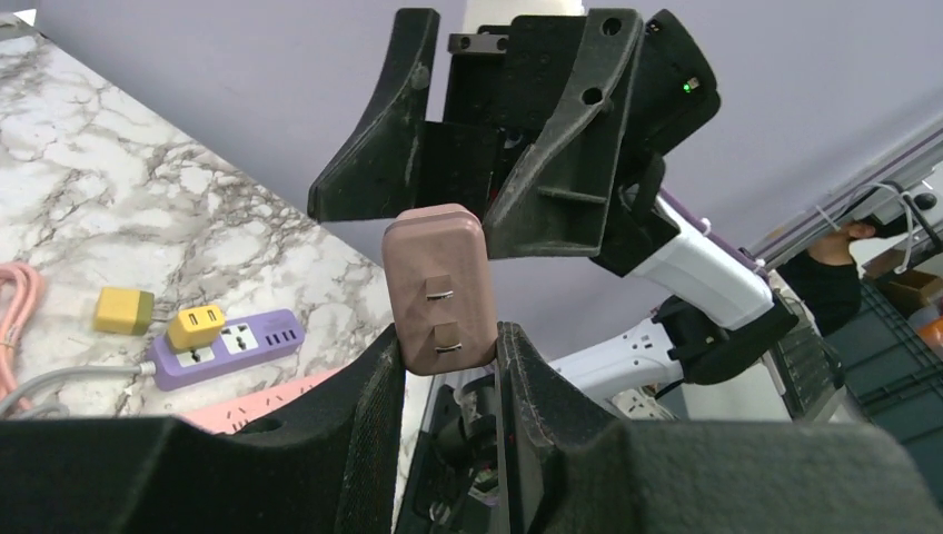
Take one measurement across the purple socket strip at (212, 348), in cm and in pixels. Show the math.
Physical span ≈ 15.8 cm
Edge pixels: (155, 366), (298, 323)
Span in pixels = √((298 − 155)² + (366 − 323)²) = 149 px
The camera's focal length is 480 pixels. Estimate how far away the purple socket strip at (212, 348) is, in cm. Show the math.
Distance from the camera = focal length × physical span ÷ span in pixels = 480 × 15.8 ÷ 149 = 50.9 cm
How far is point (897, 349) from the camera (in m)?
2.099
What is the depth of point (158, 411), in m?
0.462
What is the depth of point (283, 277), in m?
0.661
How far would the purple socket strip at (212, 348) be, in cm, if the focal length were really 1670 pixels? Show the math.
Distance from the camera = focal length × physical span ÷ span in pixels = 1670 × 15.8 ÷ 149 = 177.1 cm
